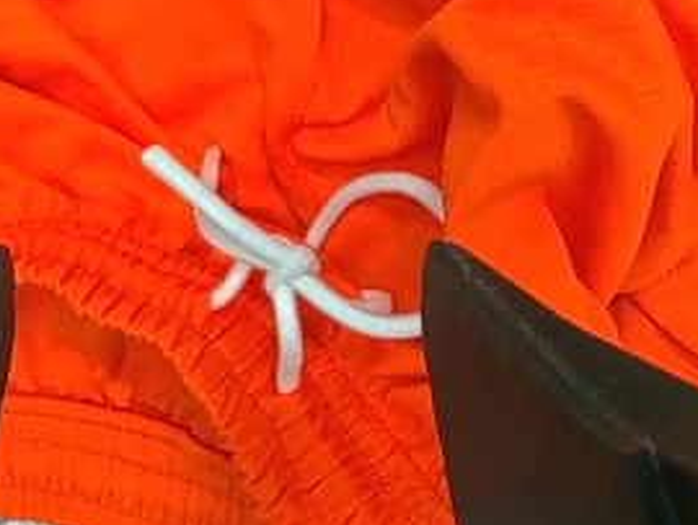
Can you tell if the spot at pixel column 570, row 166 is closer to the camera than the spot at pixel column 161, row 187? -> Yep.
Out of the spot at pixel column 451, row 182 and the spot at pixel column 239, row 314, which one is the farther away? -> The spot at pixel column 239, row 314.
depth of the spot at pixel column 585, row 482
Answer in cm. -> Around 8.6 cm.
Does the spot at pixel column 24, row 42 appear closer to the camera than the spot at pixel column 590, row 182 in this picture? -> Nope.
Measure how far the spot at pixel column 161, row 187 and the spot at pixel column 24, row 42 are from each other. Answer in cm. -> Around 6.4 cm.
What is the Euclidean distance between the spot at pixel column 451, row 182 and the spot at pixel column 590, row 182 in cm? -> Around 3.3 cm.
